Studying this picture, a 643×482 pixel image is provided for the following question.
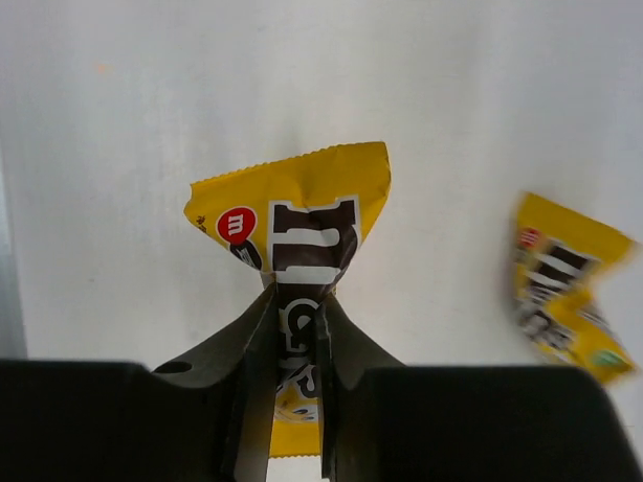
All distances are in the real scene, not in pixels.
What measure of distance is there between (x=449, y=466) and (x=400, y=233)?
23.4 centimetres

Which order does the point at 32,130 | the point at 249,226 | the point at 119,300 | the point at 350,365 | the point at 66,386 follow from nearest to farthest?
the point at 66,386 → the point at 350,365 → the point at 249,226 → the point at 32,130 → the point at 119,300

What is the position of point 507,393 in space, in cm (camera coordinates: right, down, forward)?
(1.5, 1.2, 3.2)

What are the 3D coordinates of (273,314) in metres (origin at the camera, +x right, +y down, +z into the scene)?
(-0.013, 0.020, 0.114)

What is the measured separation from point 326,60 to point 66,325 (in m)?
0.222

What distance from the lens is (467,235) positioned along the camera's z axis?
264 mm

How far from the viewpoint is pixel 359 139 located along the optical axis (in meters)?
0.242

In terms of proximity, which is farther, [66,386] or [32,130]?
[32,130]

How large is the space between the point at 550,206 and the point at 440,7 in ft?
0.420

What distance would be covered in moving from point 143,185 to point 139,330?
3.58 inches

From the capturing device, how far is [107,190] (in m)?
0.232

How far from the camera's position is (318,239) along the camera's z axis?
0.121m

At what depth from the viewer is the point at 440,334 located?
0.910 feet

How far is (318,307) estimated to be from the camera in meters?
0.118

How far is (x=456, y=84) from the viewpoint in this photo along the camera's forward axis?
241 mm

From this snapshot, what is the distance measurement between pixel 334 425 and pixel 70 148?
9.31 inches

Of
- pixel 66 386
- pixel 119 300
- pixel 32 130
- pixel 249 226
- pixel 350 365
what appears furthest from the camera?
pixel 119 300

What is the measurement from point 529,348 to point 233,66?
0.268 meters

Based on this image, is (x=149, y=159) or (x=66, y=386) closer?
(x=66, y=386)

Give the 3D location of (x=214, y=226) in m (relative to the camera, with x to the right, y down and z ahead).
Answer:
(-0.033, -0.004, 0.125)

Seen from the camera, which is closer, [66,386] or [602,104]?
[66,386]

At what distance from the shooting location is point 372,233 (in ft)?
0.840

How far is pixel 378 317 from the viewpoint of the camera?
269 mm
